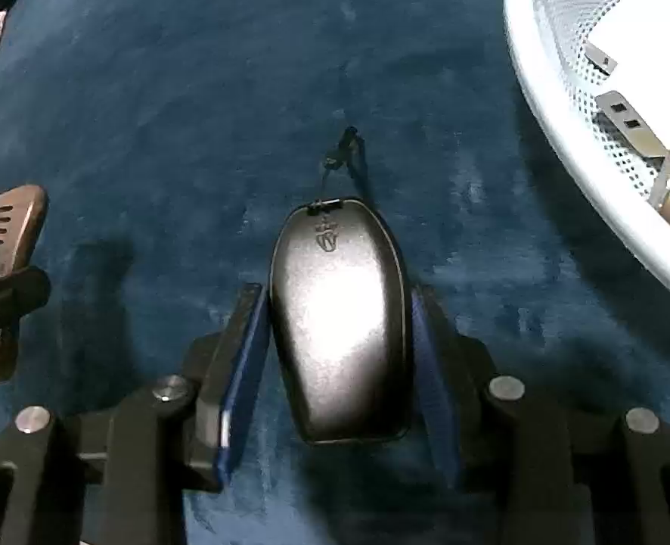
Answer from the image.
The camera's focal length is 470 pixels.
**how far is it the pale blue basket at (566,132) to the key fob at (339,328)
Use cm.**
8.5

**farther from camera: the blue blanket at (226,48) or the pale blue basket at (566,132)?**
blue blanket

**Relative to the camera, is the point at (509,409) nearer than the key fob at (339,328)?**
yep

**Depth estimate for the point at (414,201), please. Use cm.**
20.7

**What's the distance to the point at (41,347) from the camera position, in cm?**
26.0

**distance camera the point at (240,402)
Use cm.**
8.8

